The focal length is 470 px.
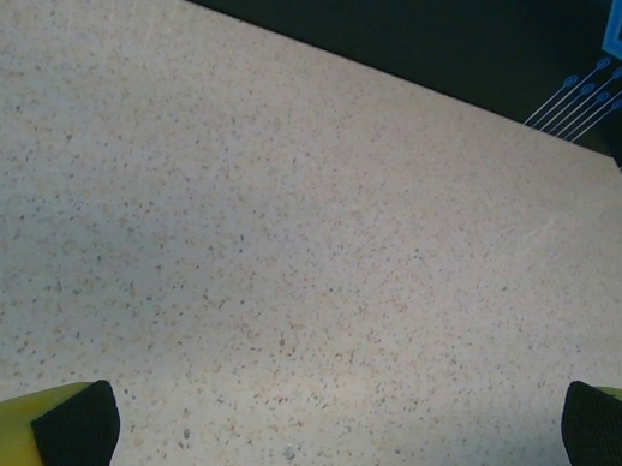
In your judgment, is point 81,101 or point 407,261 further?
point 407,261

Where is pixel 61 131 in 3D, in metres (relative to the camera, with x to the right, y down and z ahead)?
(-0.174, -0.071, 0.335)

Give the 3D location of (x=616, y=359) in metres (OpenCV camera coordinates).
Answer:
(0.331, 0.137, 0.485)

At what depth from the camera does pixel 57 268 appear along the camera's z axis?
28.5 centimetres

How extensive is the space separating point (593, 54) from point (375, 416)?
0.547 meters

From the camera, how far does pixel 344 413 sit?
31.7cm

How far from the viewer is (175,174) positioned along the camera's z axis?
1.175 ft

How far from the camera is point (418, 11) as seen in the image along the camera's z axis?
1.681 feet

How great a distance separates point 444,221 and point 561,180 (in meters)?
0.279

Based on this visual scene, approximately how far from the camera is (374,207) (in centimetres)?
43.7

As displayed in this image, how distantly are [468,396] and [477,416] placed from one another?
0.051 feet

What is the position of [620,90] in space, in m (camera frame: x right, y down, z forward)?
(0.441, -0.203, 0.641)

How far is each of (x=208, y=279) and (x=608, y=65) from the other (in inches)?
23.55

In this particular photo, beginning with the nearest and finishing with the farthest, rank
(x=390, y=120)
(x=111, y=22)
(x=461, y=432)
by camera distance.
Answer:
(x=461, y=432) → (x=111, y=22) → (x=390, y=120)

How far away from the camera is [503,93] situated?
62.5cm

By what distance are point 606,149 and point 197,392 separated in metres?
0.769

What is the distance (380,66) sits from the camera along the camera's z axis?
0.569m

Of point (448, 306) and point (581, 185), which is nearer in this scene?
point (448, 306)

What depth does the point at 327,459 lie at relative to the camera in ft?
0.968

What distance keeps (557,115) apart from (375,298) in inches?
19.11

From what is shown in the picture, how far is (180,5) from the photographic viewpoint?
46.5 centimetres

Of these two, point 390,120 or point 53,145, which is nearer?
point 53,145

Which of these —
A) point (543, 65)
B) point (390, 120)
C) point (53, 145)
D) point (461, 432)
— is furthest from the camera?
point (543, 65)
